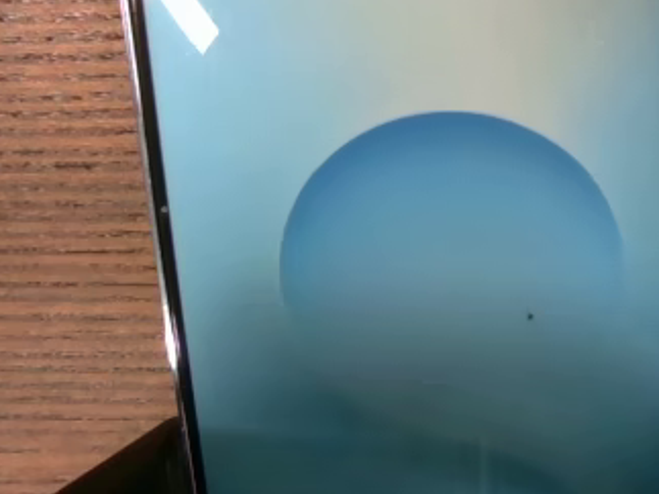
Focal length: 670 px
| depth to the spot at <72, 346> (m) | 0.100 |
| nearest pick (the spot at <39, 256>, the phone at <451, 199>) | phone at <451, 199> |
| the spot at <631, 129> depth (m) | 0.067 |
